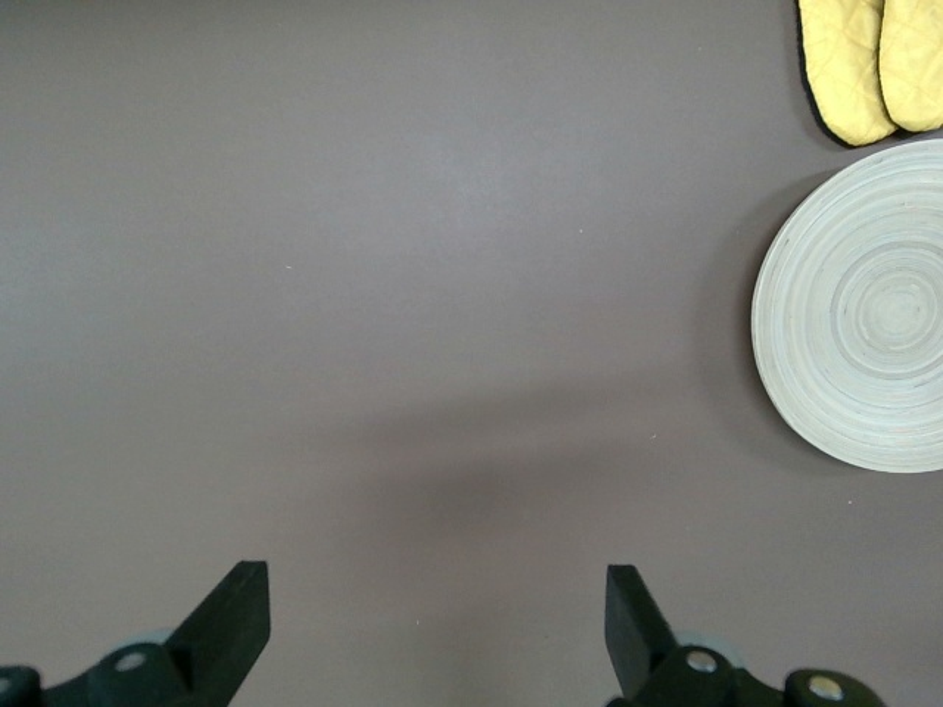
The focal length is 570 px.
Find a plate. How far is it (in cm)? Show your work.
Pixel: (849, 286)
Edges: (847, 168), (847, 461)
Apparent size = 461 - 168 = 293 px
True size ≈ 27.1 cm
Depth = focal length × true size / apparent size = 570 × 27.1 / 293 = 52.7 cm
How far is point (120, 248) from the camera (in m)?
0.546
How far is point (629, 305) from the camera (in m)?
0.544
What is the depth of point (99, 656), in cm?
61.2
